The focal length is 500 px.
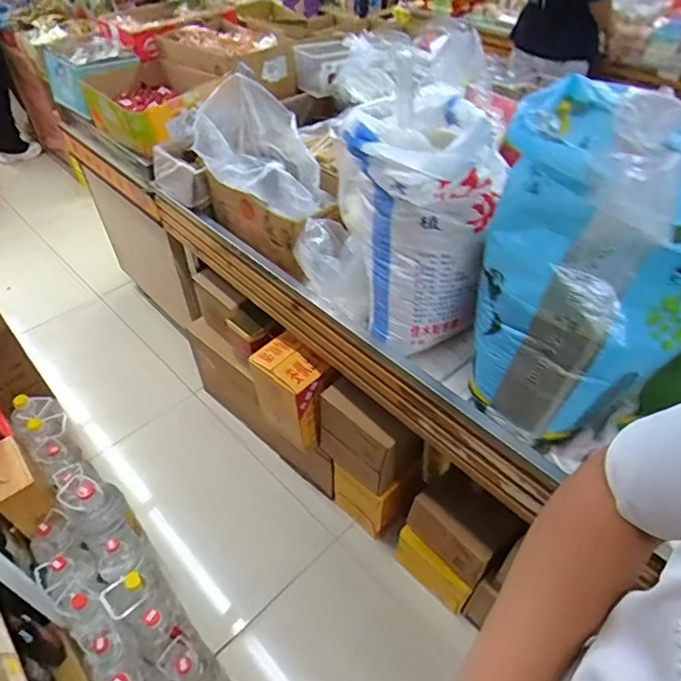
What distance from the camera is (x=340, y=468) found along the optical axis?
4.882 ft

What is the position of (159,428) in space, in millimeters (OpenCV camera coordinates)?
(-799, 387, 2226)

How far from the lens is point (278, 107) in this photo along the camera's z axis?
1.280 meters

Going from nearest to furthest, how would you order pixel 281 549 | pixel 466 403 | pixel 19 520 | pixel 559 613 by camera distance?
pixel 559 613
pixel 466 403
pixel 19 520
pixel 281 549

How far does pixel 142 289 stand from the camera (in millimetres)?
2289

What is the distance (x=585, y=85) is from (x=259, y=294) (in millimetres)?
839

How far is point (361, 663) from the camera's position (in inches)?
48.86

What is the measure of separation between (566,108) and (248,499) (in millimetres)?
1832

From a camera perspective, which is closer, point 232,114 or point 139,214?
point 232,114

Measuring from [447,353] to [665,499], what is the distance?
72.2cm

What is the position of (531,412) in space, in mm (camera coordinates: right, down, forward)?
(337, 127, 888)

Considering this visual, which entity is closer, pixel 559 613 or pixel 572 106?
pixel 559 613

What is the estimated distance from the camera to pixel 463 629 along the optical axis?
136.9cm

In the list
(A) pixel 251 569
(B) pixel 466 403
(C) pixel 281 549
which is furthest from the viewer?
(A) pixel 251 569

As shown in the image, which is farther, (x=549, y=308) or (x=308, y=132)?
(x=308, y=132)

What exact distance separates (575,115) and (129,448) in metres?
2.445

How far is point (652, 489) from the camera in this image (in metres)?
0.387

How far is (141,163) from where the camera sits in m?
1.496

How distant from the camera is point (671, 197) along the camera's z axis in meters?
0.559

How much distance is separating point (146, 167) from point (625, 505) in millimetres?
1505

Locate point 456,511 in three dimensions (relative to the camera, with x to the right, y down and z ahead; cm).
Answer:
(29.1, 42.7, 126.3)

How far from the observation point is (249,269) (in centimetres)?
127.3

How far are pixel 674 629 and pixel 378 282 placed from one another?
0.774m
